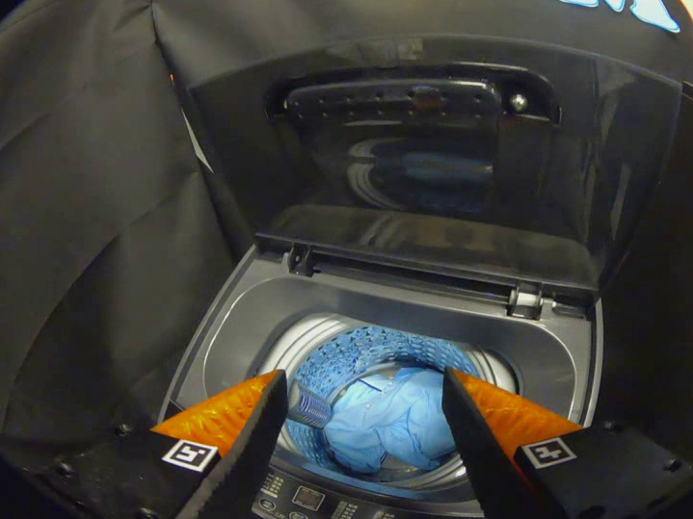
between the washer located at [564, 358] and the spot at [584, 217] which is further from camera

the washer located at [564, 358]

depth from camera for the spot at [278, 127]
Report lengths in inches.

approximately 8.5 inches

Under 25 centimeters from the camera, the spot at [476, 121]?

yes

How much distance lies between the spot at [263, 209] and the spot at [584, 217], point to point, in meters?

approximately 0.288 meters

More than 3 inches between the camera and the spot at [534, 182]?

yes

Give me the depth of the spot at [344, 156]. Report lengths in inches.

approximately 8.8 inches

